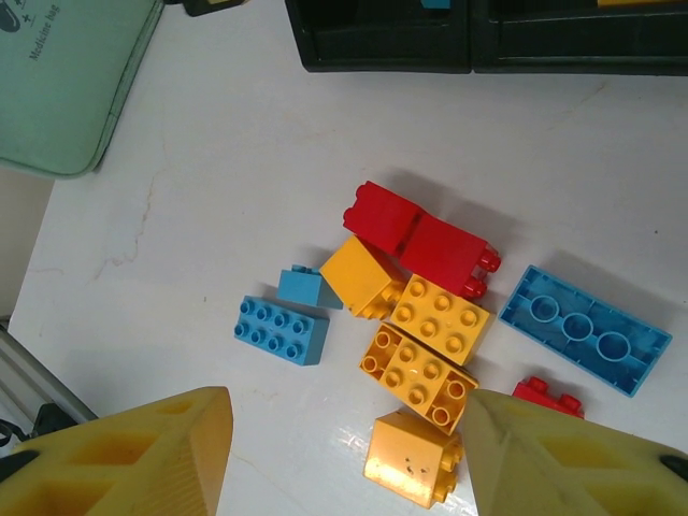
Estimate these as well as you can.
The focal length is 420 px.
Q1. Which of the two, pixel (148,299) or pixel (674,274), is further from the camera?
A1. pixel (148,299)

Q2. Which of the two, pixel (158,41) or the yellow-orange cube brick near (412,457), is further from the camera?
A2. pixel (158,41)

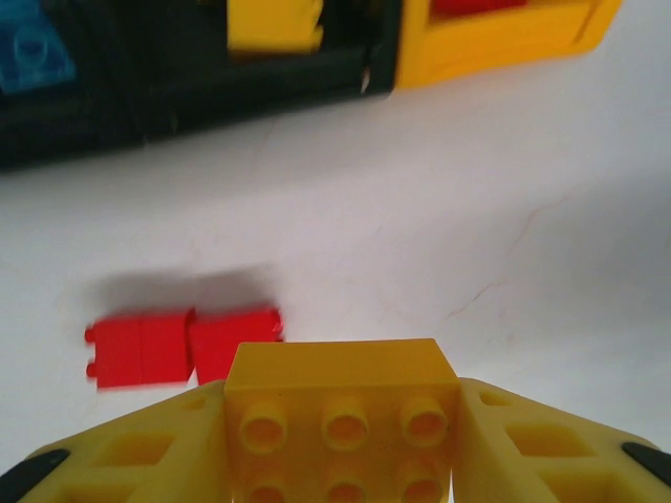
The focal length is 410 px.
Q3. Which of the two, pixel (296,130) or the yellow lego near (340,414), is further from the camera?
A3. pixel (296,130)

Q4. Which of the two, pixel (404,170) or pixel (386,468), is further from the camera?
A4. pixel (404,170)

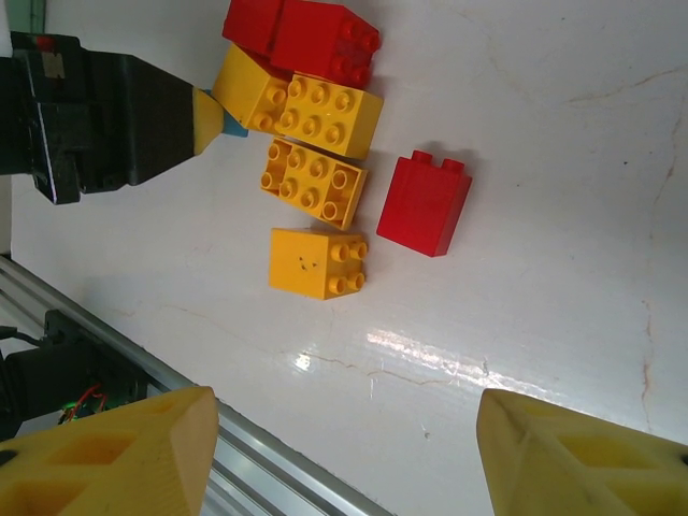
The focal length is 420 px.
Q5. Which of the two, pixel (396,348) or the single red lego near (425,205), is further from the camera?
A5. pixel (396,348)

